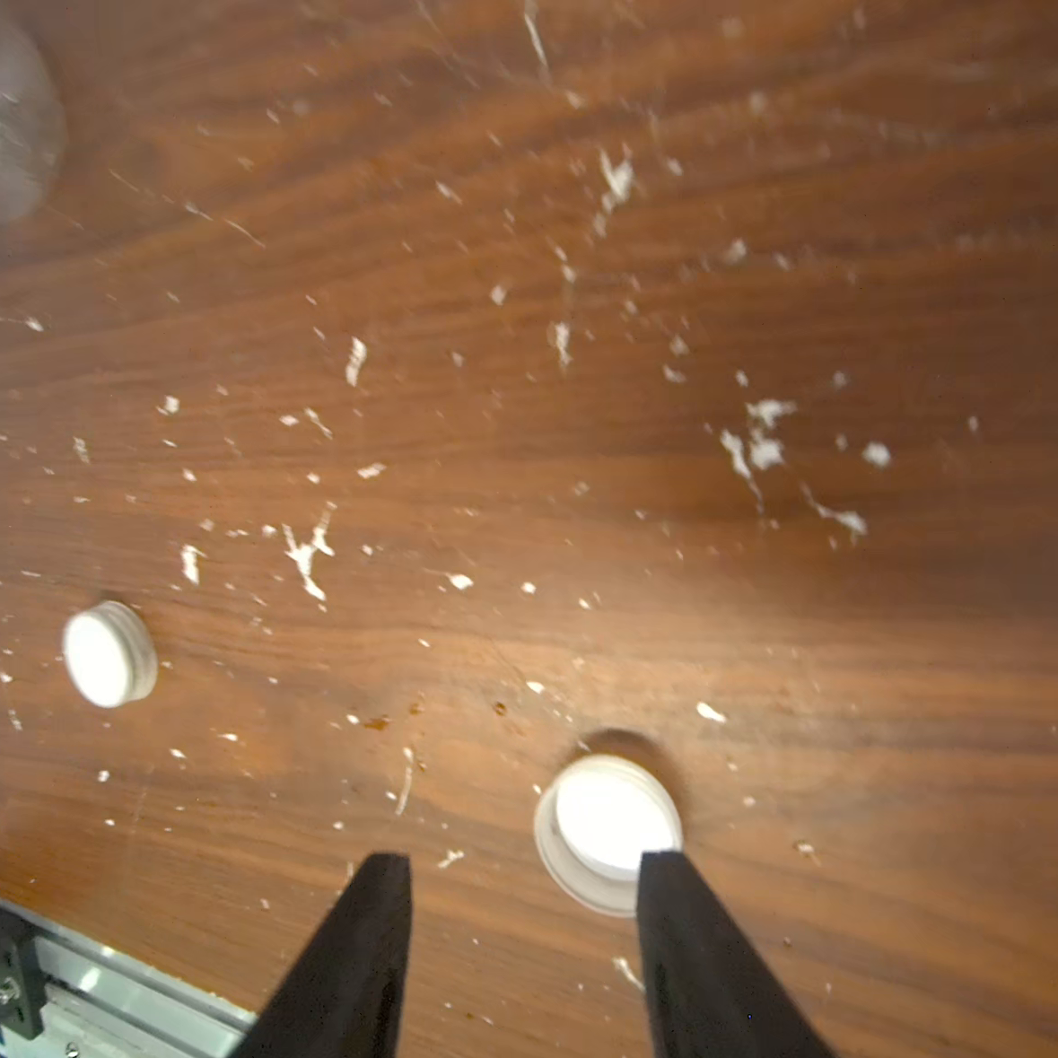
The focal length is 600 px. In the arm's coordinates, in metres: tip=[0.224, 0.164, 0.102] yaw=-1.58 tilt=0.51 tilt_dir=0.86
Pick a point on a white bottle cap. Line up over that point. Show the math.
White bottle cap: at (105, 641)
Going straight down, the gripper lands at: (619, 690)
Error right in the image ≈ -0.208 m
Error up in the image ≈ -0.010 m, after correcting for the viewing angle (in raw pixels, the point is above the landing spot)
Image right, in the arm's axes = (cos(yaw), sin(yaw)) = (cos(-1.58), sin(-1.58)) = (-0.009, -1.000)
Image up, in the arm's axes = (-sin(yaw), cos(yaw)) = (1.000, -0.009)
Move = error right * image right + error up * image up = -0.208 * (-0.009, -1.000) + (-0.010) * (1.000, -0.009) = (-0.008, 0.208) m
New position = tip + move = (0.224, 0.164) + (-0.008, 0.208) = (0.216, 0.372) m
Length of the move = sqrt((-0.008)^2 + 0.208^2) = 0.208 m
Lined up before moving (within 0.02 m)? 0.208 >= 0.02, so no
